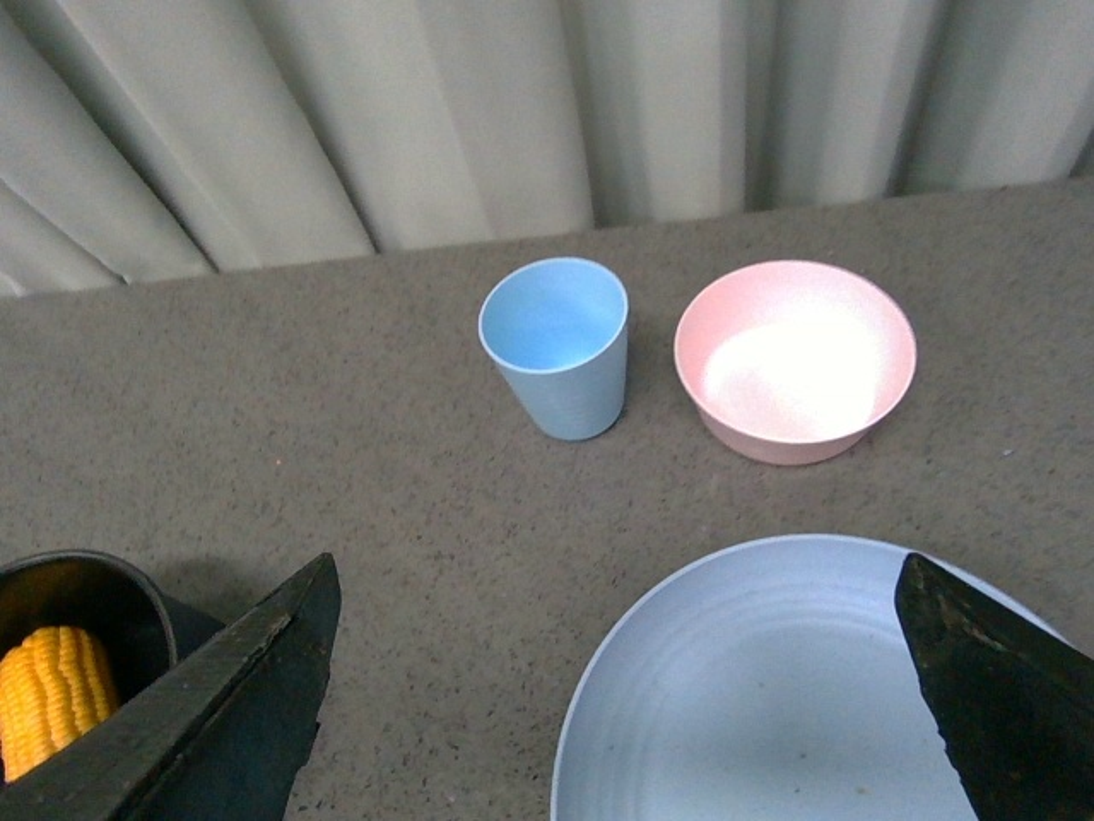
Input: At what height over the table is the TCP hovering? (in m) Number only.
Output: 0.235
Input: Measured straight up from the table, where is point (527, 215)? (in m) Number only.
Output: 0.021
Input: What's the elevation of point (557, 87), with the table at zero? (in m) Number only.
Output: 0.107
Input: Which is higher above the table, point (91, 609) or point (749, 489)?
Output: point (91, 609)
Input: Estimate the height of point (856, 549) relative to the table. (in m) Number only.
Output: 0.034
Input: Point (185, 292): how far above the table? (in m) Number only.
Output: 0.000
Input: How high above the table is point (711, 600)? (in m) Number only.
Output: 0.023
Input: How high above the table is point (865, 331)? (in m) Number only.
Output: 0.028
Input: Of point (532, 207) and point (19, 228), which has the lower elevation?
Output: point (532, 207)
